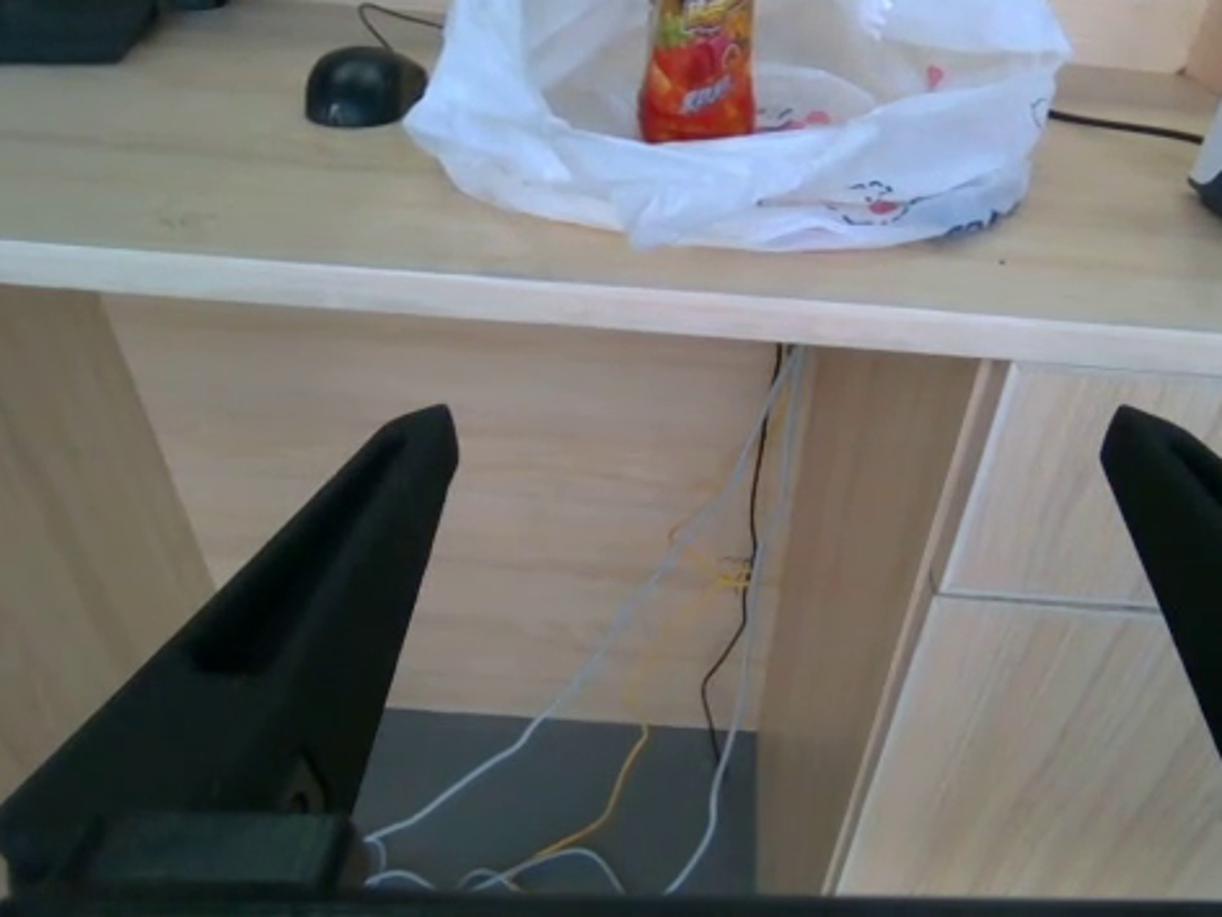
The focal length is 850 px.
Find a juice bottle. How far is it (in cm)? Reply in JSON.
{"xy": [700, 76], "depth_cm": 42.8}
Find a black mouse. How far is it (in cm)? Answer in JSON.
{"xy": [366, 86], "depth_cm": 45.5}
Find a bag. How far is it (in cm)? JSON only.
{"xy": [907, 71], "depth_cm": 49.2}
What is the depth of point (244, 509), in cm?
102.6
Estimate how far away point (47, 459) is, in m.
0.799
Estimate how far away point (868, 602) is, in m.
0.541
